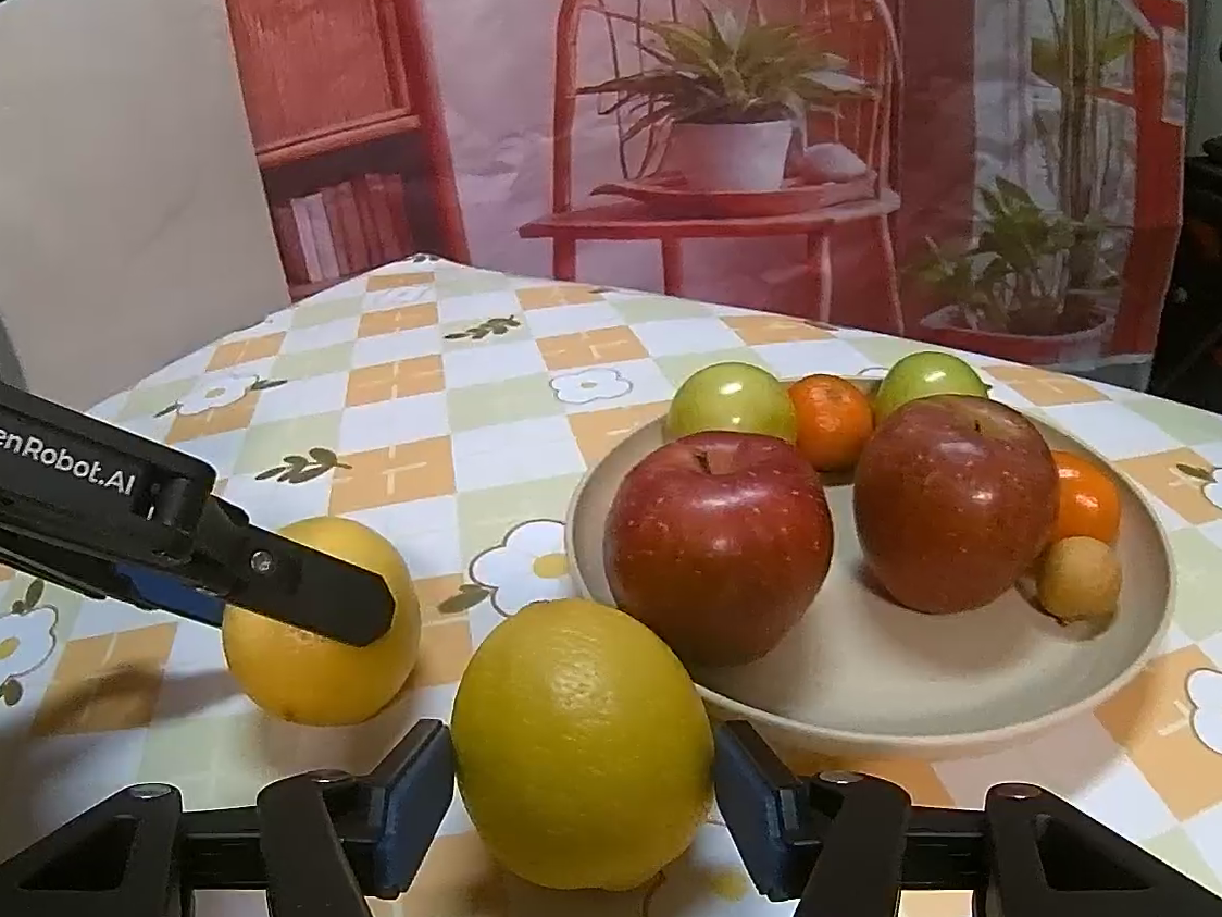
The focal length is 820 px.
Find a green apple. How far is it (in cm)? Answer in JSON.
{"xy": [733, 396], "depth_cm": 27.4}
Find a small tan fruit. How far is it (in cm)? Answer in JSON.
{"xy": [1077, 572], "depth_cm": 21.0}
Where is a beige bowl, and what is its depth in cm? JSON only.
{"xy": [872, 676], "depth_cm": 21.8}
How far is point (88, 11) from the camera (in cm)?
82.9
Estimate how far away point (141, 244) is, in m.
1.062
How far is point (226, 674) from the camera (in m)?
0.251
